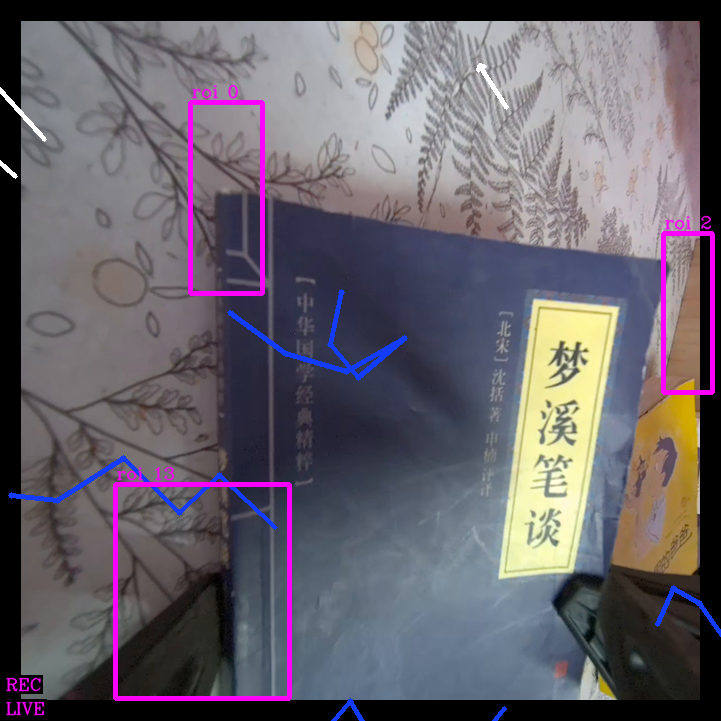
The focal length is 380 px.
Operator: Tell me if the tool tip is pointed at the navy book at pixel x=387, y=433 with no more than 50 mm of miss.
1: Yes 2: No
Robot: 1: Yes
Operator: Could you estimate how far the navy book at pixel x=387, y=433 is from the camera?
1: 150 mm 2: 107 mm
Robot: 2: 107 mm
